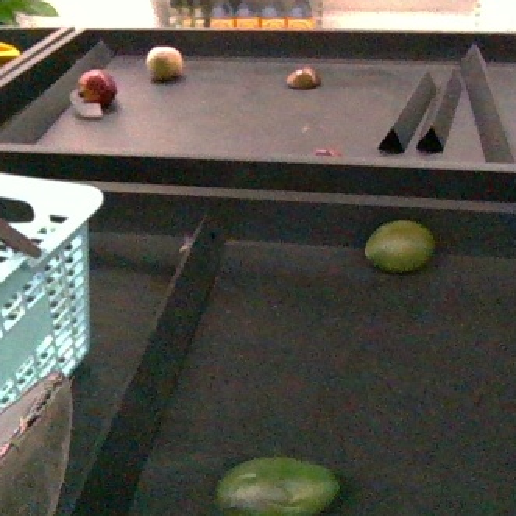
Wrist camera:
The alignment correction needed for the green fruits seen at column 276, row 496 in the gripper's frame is 8 millimeters left and 345 millimeters down.
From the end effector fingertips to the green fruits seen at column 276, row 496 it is 432 millimeters.
